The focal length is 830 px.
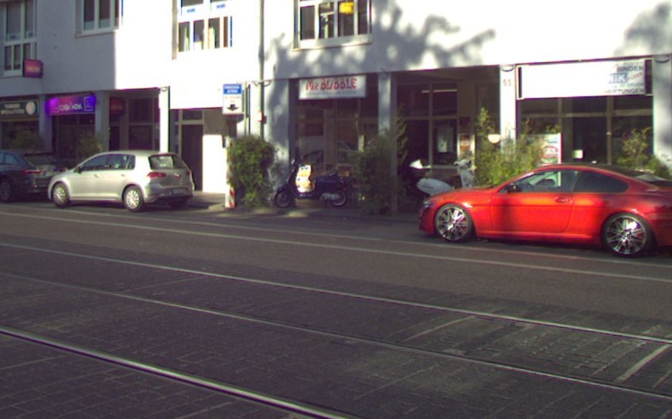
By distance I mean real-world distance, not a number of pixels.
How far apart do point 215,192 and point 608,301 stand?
52.6 feet

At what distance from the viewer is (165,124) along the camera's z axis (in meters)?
22.0

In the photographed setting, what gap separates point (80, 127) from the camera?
24294mm

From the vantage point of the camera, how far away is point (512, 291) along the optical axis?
11.5m

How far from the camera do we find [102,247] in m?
16.6

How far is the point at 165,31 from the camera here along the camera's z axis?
21.9 metres

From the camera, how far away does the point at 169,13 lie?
21705 mm

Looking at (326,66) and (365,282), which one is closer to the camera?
(365,282)

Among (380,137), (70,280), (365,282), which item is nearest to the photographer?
(70,280)

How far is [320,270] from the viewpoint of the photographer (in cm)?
1346

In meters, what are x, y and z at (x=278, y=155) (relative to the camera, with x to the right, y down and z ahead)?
(-1.40, -1.27, 19.97)

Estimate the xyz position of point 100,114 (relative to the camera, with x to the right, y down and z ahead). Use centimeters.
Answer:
(-692, -268, 2357)

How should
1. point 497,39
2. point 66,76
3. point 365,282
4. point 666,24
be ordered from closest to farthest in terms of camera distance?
point 365,282
point 666,24
point 497,39
point 66,76

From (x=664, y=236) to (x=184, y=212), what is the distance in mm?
10856

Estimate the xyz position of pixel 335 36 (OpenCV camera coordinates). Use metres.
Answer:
(-0.03, -4.17, 20.32)

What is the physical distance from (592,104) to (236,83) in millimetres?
8689

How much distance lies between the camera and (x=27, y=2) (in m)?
25.3

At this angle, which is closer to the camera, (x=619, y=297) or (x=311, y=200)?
(x=619, y=297)

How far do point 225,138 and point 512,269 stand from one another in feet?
41.4

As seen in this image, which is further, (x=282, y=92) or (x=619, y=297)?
(x=282, y=92)

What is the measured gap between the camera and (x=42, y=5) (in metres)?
25.0

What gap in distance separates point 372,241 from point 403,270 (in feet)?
13.7

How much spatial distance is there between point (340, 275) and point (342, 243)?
17.5 ft
